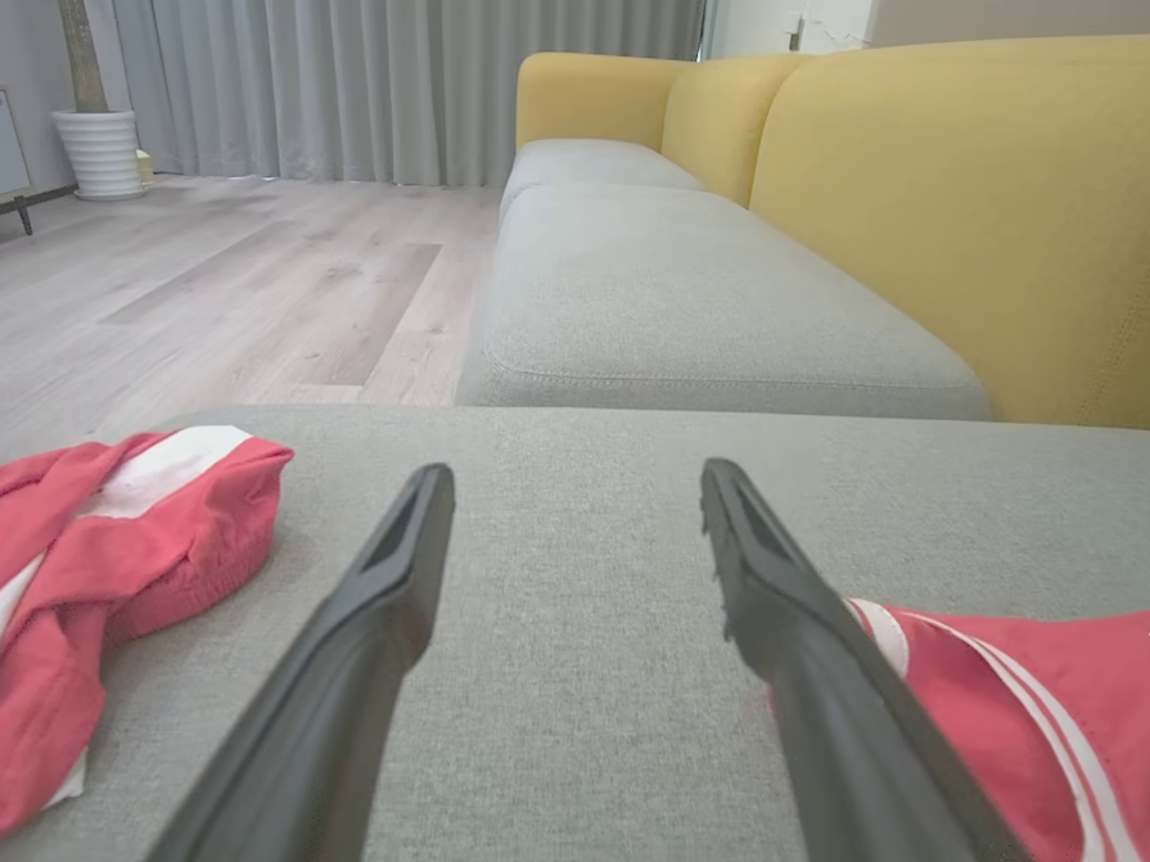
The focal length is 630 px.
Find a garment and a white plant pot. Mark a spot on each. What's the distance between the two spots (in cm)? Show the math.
Garment: pixel (79, 549), depth ≈ 23.9 cm
White plant pot: pixel (95, 134), depth ≈ 267.6 cm
Offset across the image ≈ 233.5 cm
Depth offset = 267.6 − 23.9 = 243.7 cm
Straight-line distance = √(offset across the image² + depth offset²) = √(233.5² + 243.7²) = 337.5 cm
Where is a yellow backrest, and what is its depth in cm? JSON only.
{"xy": [1106, 198], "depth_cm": 57.6}
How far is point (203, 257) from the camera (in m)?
2.05
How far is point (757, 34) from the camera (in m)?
2.42
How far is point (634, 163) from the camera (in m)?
1.99
